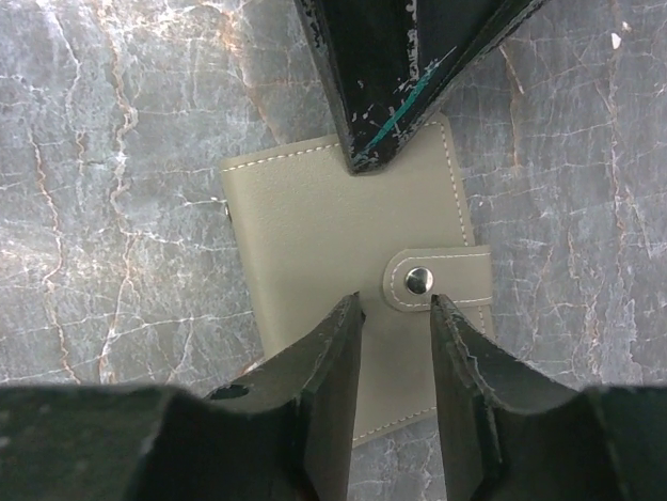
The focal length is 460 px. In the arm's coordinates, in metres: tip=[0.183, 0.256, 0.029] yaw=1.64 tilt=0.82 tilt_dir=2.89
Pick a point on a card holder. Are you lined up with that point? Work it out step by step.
Card holder: pixel (340, 234)
Spot straight below the gripper: (386, 297)
Gap right in the picture ~ -0.015 m
Gap up in the picture ~ 0.022 m
Picture right, in the arm's axes = (cos(yaw), sin(yaw)) = (cos(1.64), sin(1.64)) = (-0.069, 0.998)
Picture up, in the arm's axes = (-sin(yaw), cos(yaw)) = (-0.998, -0.069)
Move = gap right * picture right + gap up * picture up = -0.015 * (-0.069, 0.998) + 0.022 * (-0.998, -0.069) = (-0.021, -0.016) m
New position = tip + move = (0.183, 0.256) + (-0.021, -0.016) = (0.162, 0.240) m
Length of the move = sqrt((-0.021)**2 + (-0.016)**2) = 0.026 m
Lined up (within 0.02 m)? 0.026 >= 0.02, so no
